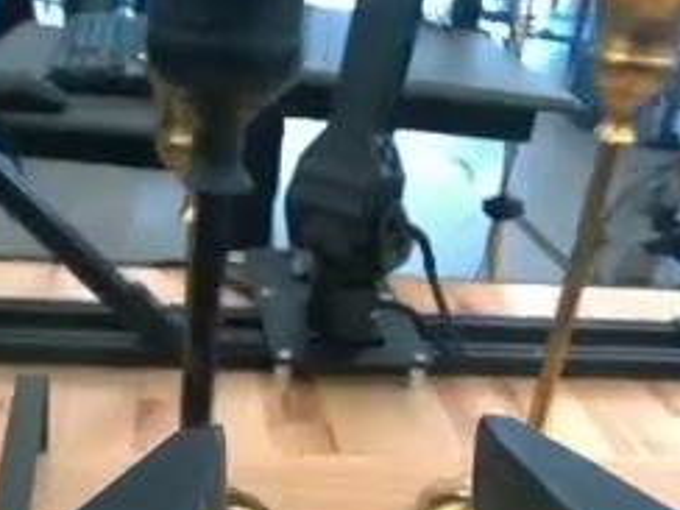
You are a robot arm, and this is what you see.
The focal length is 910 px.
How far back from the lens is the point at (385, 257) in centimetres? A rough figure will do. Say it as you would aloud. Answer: Sixty-nine centimetres
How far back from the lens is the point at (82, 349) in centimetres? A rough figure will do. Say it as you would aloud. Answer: Sixty-six centimetres
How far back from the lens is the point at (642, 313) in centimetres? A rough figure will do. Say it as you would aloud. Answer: Eighty-seven centimetres
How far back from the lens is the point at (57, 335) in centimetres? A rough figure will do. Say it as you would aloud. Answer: Sixty-seven centimetres
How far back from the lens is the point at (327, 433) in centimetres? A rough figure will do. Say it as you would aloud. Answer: Sixty-two centimetres
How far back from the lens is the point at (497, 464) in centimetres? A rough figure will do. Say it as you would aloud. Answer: Ten centimetres
